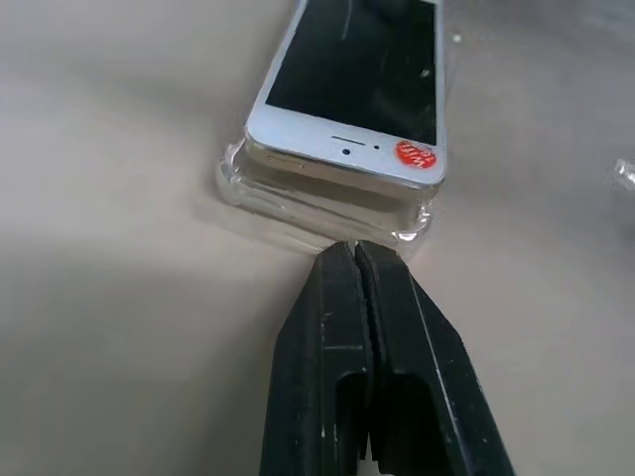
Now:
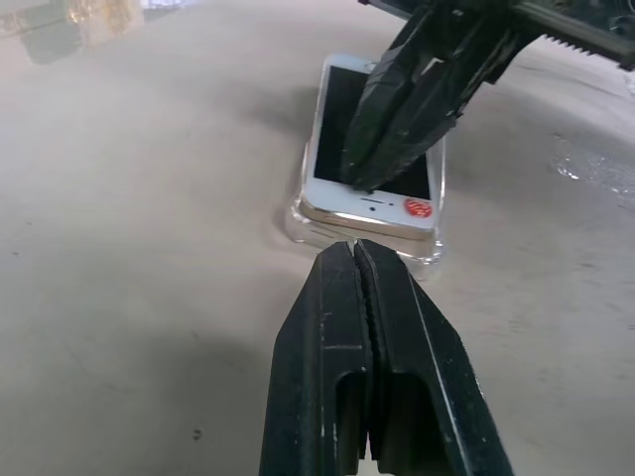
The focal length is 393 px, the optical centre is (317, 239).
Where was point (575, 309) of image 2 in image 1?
[555, 104]
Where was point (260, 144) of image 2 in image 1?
out of view
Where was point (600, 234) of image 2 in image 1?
[578, 49]
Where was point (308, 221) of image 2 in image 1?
moved
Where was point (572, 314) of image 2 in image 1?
[552, 107]
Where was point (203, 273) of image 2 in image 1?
[207, 78]
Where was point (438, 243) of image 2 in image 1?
moved
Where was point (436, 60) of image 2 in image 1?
out of view
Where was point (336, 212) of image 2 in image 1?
moved
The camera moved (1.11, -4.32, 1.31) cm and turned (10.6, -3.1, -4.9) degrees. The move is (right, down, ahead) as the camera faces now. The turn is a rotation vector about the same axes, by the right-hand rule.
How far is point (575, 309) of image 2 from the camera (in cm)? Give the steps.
Same point in image 1: (555, 104)
Lens distortion: small
With the camera's turn undone = (555, 104) rotated by (-10.6, 3.1, 4.9) degrees = (582, 199)
Shift in y = 199 − 309 = -110 px
Pixels from centre = 199 − 239 = -40 px
Depth = (focal length × move down − pixels from centre × move ahead) / shift = (393 × (-4.32) − (-40) × 1.31) / (-110) = (-1697.76 − (-52.4)) / (-110) = -1645.36 / (-110) = 15.0 cm
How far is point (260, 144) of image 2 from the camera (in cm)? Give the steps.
Same point in image 1: out of view, so can't triangulate
Depth ≈ 18.3 cm
